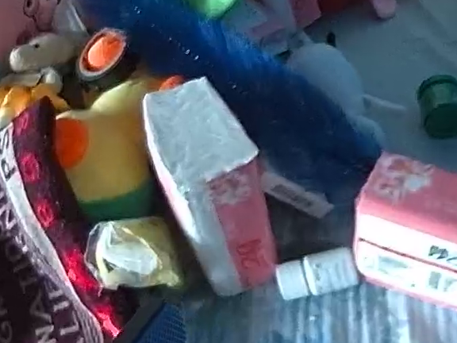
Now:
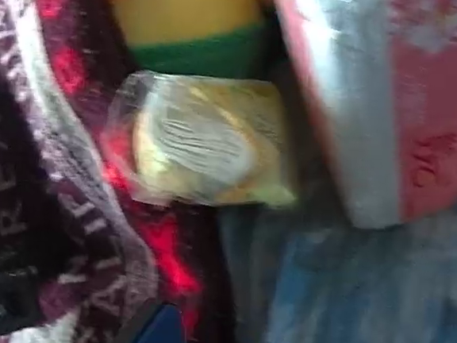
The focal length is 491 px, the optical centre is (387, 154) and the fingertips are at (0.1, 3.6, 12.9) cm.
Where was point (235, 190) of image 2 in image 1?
[151, 278]
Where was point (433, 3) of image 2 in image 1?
[228, 185]
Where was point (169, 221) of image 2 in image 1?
[107, 302]
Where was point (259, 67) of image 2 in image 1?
[152, 205]
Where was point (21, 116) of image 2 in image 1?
[3, 238]
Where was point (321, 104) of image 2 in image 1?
[187, 232]
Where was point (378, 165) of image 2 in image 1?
[222, 260]
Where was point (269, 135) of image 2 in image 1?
[164, 248]
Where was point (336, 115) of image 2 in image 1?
[195, 238]
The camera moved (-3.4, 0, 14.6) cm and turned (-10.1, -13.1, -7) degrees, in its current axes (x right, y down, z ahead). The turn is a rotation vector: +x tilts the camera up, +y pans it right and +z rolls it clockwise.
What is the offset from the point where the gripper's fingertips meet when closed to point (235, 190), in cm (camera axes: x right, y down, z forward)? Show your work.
In image 1: (151, 278)
Lens distortion: too large to triangulate
Estimated depth ≈ 15.4 cm
Right of the camera ≈ -4.9 cm
Down from the camera ≈ 1.2 cm
From the fingertips = (right, down, depth) - fingertips = (-4.9, 1.2, 15.4) - (0.1, 3.6, 12.9) = (-5.0, -2.4, 2.5) cm
Would the fingertips close on that exact spot? no
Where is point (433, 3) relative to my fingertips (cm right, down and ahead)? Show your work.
In image 1: (228, 185)
Lens distortion: too large to triangulate
Estimated depth ≈ 11.4 cm
Right of the camera = (x - centre x) · depth / focal length = (433 - 387) · 11.4 / 491 = 1.1 cm
Down from the camera = (y - centre y) · depth / focal length = (3 - 154) · 11.4 / 491 = -3.5 cm
From the fingertips = (right, down, depth) - fingertips = (1.1, -3.5, 11.4) - (0.1, 3.6, 12.9) = (1.0, -7.1, -1.5) cm
Would the fingertips close on that exact spot? no
